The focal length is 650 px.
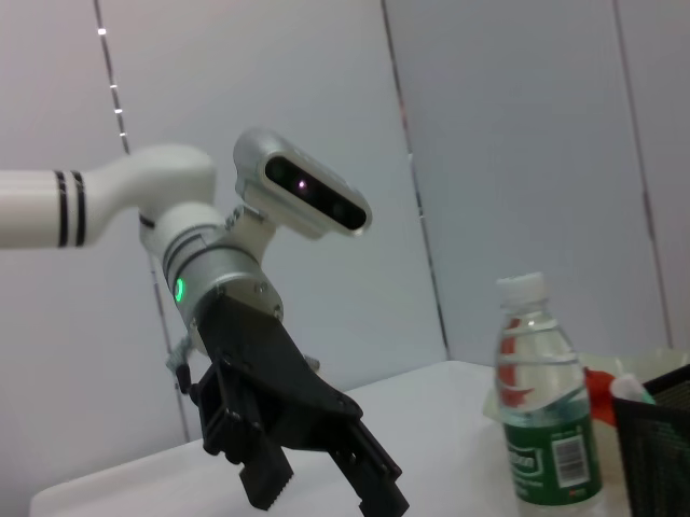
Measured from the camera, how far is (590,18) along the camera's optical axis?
2.176 ft

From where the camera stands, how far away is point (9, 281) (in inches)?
31.93

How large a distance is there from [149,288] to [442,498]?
50.2 cm

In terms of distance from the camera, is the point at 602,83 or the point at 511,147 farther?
the point at 511,147

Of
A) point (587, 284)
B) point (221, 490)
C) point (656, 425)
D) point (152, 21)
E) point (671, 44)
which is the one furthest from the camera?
point (152, 21)

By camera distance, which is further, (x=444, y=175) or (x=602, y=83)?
(x=444, y=175)

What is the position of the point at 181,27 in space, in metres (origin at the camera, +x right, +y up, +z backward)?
(-0.229, 0.313, -0.884)

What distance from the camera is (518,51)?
2.491ft

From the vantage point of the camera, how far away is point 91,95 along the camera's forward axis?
0.844 m

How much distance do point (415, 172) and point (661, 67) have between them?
0.438m

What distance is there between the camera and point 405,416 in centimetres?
78.5

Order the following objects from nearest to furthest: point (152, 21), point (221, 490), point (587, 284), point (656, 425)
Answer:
1. point (656, 425)
2. point (221, 490)
3. point (587, 284)
4. point (152, 21)

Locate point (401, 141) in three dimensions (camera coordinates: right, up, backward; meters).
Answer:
(0.075, 0.181, -0.995)

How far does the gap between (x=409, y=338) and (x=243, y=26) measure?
1.684 feet

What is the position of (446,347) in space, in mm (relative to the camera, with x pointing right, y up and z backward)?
(147, -137, -1021)

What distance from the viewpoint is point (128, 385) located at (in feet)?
2.834

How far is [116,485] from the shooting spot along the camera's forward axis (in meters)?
0.745

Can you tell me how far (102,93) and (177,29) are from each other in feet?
0.433

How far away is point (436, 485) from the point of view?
22.51 inches

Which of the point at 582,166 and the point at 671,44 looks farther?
the point at 582,166

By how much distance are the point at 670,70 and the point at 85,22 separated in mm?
687

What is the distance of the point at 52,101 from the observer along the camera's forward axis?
2.714 ft

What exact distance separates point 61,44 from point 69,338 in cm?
37.3
